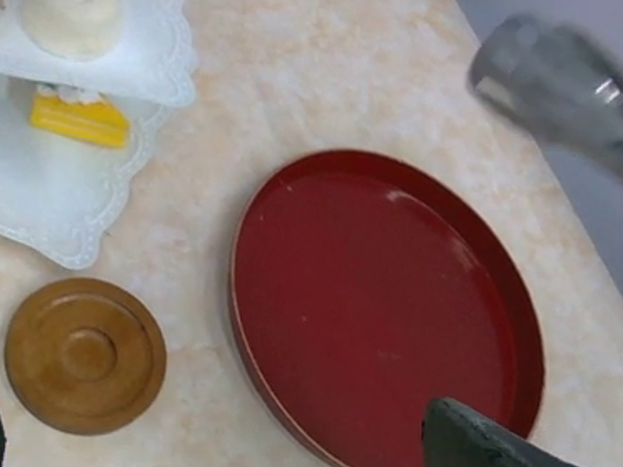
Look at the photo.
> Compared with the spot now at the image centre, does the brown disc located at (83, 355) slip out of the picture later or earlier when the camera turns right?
earlier
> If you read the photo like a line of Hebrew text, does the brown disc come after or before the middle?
after
